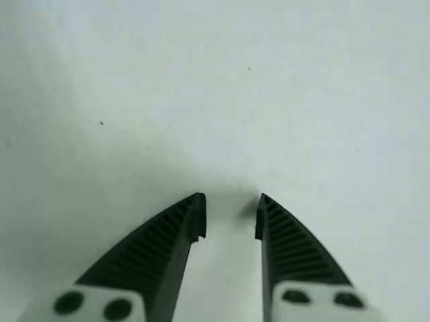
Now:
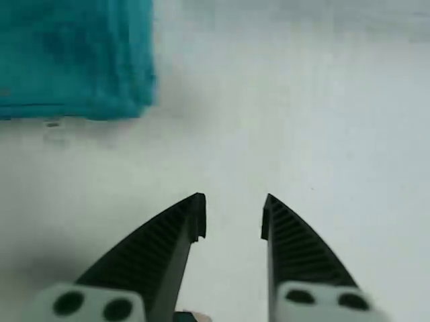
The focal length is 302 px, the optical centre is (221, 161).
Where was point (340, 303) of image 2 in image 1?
on the gripper
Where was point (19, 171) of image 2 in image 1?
out of view
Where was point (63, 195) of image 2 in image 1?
out of view
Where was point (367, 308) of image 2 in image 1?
on the gripper
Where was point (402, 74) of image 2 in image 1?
out of view
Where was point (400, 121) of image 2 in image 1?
out of view
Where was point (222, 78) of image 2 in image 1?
out of view
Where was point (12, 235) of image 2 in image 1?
out of view
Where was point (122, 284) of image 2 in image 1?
on the gripper
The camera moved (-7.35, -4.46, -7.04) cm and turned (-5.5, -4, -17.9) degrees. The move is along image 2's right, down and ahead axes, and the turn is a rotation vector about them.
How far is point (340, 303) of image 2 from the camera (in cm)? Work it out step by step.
Match in image 1: it moves with the camera, so can't triangulate
Depth by eye ~ 7.4 cm
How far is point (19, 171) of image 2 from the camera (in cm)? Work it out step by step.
Match in image 1: out of view, so can't triangulate
Depth by eye ~ 17.9 cm
